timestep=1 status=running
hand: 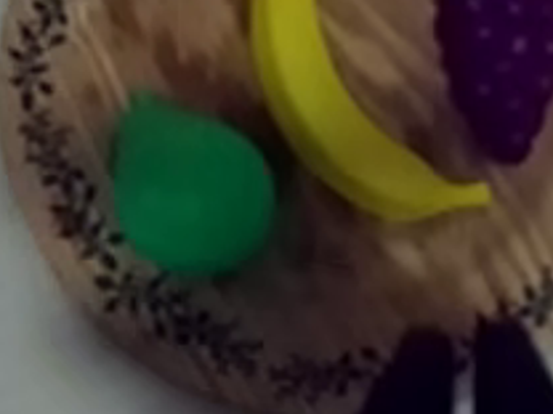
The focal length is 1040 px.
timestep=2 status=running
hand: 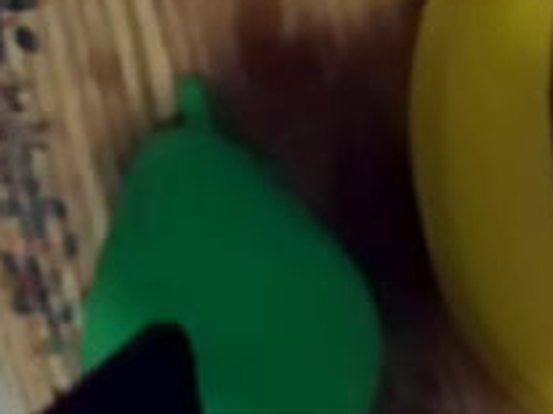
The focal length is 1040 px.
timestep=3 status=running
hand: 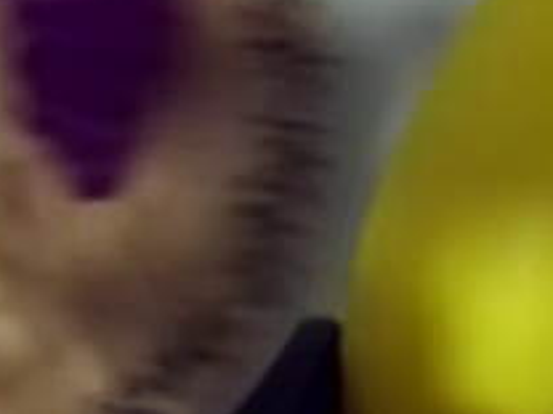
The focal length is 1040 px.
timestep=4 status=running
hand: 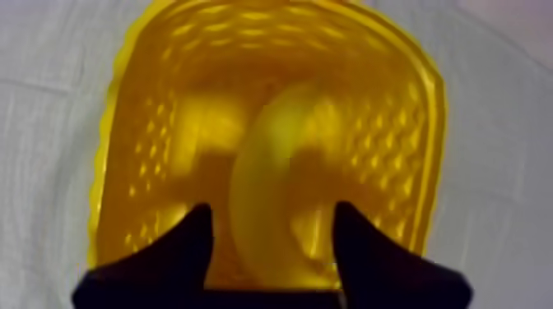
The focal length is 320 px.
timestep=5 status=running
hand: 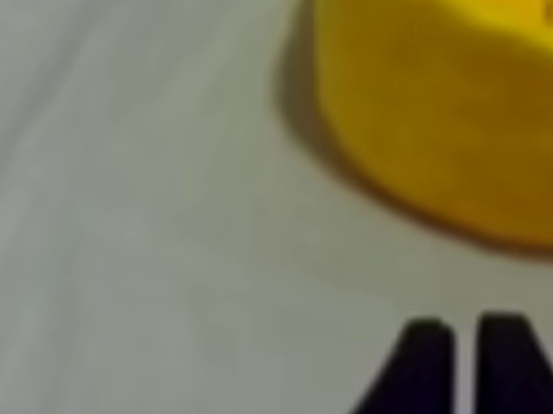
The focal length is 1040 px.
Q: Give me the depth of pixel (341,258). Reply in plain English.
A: About 34.3 centimetres from the camera.
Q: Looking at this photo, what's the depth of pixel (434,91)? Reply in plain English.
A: Depth: 30.0 centimetres.
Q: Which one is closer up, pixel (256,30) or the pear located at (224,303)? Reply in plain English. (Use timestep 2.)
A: the pear located at (224,303)
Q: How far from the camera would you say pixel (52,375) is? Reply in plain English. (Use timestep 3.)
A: The camera is 35.0 centimetres from pixel (52,375).
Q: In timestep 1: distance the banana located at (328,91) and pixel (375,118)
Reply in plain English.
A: Approximately 3.9 centimetres.
